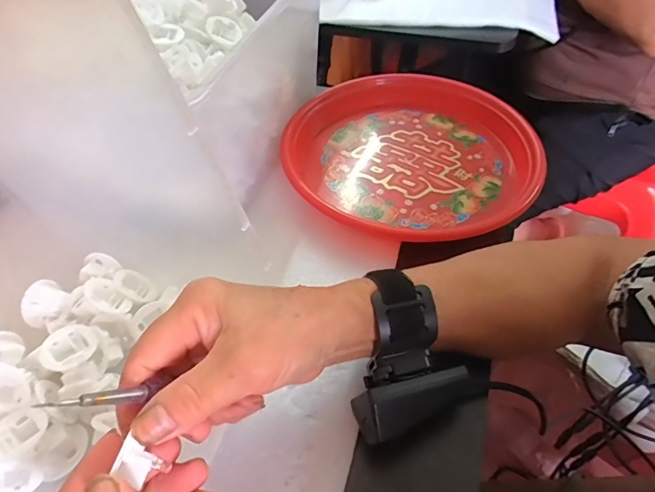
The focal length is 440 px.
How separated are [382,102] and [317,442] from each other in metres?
0.367

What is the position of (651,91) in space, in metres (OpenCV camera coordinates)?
(0.502, -0.238, 0.664)

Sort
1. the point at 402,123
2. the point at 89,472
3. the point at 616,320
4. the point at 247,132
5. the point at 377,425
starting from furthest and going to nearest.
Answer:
the point at 402,123
the point at 247,132
the point at 616,320
the point at 377,425
the point at 89,472

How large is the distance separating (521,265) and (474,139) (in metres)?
0.207

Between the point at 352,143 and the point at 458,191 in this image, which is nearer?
the point at 458,191

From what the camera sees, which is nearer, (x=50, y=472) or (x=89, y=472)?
(x=89, y=472)

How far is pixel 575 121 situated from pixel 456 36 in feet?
0.834

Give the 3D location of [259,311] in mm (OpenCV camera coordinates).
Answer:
(-33, 32, 217)

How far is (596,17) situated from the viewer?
0.626 meters

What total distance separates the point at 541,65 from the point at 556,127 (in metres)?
0.115

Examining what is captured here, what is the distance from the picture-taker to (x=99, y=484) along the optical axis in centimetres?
18.1

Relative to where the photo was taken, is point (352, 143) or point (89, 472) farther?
point (352, 143)

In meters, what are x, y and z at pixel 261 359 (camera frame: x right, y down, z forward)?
(-0.030, 0.053, 0.206)

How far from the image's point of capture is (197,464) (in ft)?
0.711

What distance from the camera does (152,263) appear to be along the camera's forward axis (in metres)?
0.359

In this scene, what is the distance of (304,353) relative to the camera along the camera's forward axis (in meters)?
0.221

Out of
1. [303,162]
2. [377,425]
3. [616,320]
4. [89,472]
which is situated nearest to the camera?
[89,472]

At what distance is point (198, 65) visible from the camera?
37.5 cm

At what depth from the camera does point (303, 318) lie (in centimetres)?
22.1

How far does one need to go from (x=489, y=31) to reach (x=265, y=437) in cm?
59.1

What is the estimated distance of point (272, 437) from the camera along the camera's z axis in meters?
0.281

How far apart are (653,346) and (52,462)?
357mm

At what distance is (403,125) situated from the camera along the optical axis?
0.472 meters
